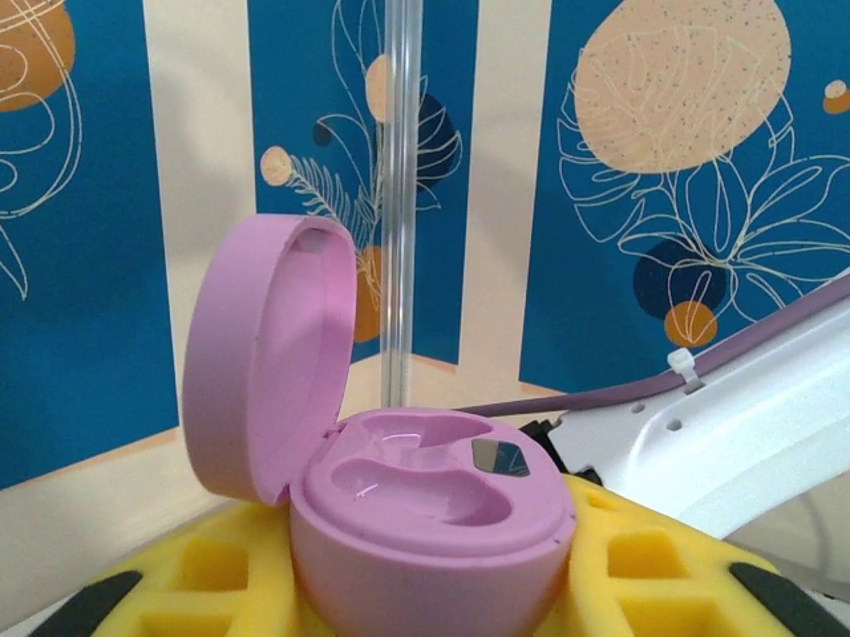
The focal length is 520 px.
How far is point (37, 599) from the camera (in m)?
0.53
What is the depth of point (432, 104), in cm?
82.0
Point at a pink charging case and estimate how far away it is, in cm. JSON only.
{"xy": [432, 498], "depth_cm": 7.2}
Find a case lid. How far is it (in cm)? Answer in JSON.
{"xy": [263, 305], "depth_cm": 5.5}
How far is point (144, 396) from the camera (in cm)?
58.3
